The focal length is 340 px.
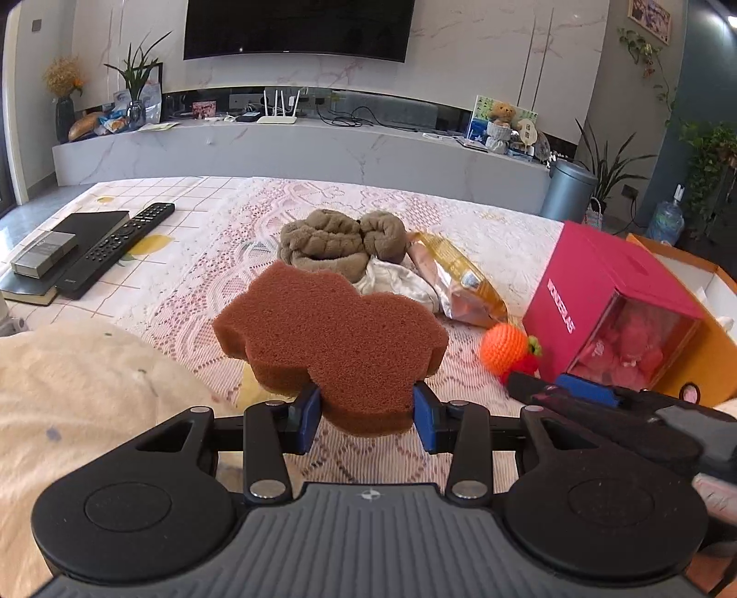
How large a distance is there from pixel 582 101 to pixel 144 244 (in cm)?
223.3

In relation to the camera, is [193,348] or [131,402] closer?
[131,402]

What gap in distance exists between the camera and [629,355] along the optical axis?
0.212 metres

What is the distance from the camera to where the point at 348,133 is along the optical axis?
1.480m

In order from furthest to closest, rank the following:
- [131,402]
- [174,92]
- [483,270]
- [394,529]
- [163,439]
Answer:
[174,92] → [483,270] → [131,402] → [163,439] → [394,529]

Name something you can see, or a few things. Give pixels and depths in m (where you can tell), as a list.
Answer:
- brown sponge [329, 336]: 0.152 m
- brown plush towel [340, 240]: 0.312 m
- cream blanket [69, 382]
- snack bag [456, 281]: 0.297 m

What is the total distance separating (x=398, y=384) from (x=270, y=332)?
2.45 inches

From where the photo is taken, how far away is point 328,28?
1.248 m

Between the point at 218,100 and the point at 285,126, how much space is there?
551 millimetres

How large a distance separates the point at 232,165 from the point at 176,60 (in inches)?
32.00

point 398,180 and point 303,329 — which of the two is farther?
point 398,180

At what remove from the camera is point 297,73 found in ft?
4.843

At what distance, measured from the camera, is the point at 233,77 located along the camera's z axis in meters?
1.452

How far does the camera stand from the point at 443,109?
63.81 inches

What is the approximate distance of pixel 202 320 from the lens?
0.264 metres

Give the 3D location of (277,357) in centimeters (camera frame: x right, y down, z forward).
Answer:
(-4.0, 2.1, 14.3)

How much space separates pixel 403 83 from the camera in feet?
4.999

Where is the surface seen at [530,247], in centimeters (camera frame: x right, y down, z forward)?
(24.1, -9.2, 47.0)
